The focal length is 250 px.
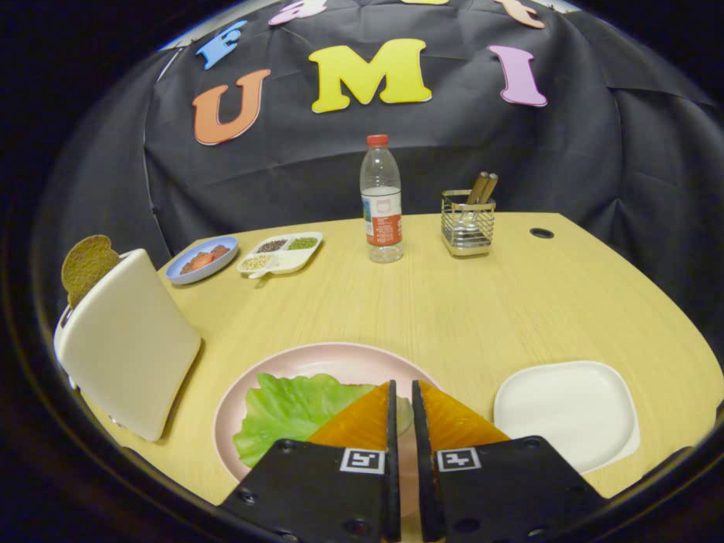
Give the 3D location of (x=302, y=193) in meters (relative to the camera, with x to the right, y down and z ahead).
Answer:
(-0.202, -0.285, 0.759)

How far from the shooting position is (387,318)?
0.998 feet

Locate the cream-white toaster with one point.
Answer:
[127,346]

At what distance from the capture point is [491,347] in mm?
230

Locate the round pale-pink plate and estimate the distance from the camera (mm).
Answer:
(329, 358), 235 mm

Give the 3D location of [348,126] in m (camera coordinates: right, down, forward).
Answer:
(-0.065, -0.506, 0.645)

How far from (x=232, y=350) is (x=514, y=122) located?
3.122 ft

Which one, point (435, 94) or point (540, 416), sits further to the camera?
point (435, 94)

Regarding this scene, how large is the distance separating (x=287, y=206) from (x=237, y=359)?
2.088 ft

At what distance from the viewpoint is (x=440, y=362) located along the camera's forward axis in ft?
0.74

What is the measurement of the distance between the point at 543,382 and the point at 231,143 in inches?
40.04

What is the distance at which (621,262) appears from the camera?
0.28 meters

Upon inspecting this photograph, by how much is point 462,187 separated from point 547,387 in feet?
2.35

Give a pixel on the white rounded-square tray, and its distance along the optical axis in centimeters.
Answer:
[566, 412], 12.4 centimeters

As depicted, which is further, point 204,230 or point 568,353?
point 204,230

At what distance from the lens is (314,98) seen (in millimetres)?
593

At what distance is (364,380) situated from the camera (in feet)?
0.68

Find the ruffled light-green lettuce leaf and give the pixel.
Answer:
(290, 415)

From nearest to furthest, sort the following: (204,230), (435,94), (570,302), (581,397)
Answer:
1. (581,397)
2. (570,302)
3. (435,94)
4. (204,230)

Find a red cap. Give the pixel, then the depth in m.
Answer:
[378, 141], 0.327 m

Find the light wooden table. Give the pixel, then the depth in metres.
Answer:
(449,299), 0.317 metres

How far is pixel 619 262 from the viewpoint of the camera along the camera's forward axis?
0.928 ft

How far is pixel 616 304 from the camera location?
211 millimetres
